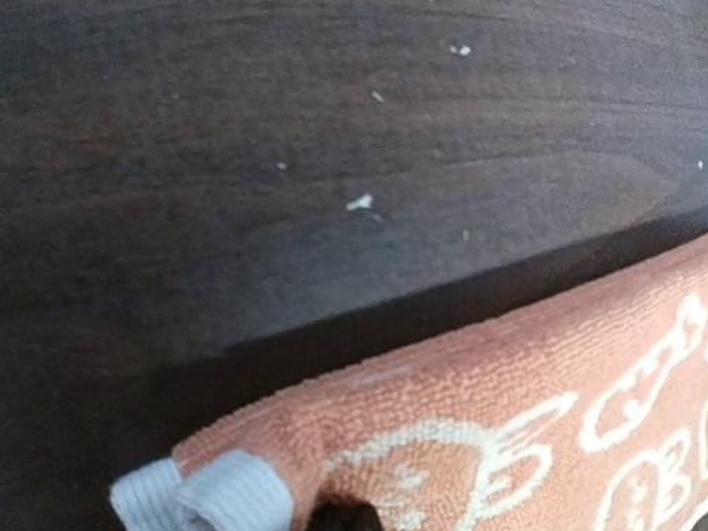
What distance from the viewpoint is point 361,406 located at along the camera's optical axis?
8.3 centimetres

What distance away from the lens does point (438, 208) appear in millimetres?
105

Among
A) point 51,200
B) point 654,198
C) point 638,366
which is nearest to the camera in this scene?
point 51,200

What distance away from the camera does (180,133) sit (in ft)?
0.265

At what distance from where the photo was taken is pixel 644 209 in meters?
0.142

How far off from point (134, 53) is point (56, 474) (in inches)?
3.16

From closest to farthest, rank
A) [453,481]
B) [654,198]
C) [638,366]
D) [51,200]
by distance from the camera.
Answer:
1. [51,200]
2. [453,481]
3. [638,366]
4. [654,198]

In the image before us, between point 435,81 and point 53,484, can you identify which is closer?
point 53,484

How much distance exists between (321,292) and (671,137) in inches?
5.87

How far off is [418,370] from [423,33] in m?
0.075

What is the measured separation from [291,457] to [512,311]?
68mm

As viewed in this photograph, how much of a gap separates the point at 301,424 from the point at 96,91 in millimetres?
69

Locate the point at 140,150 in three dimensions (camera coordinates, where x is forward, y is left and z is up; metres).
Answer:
(0.078, 0.038, 0.021)

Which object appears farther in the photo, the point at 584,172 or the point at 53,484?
the point at 584,172

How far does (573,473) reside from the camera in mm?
115

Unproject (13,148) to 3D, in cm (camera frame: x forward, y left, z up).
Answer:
(6.8, 5.9, 2.1)

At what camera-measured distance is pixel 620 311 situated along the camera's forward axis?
117 mm

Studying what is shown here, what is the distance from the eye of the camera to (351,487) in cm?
8.2

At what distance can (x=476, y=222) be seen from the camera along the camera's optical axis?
0.110 metres

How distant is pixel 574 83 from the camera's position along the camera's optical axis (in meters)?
0.124

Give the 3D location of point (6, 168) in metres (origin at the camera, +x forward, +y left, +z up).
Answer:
(0.067, 0.060, 0.017)

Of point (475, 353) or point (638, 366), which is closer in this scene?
point (475, 353)

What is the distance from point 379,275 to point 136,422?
57mm
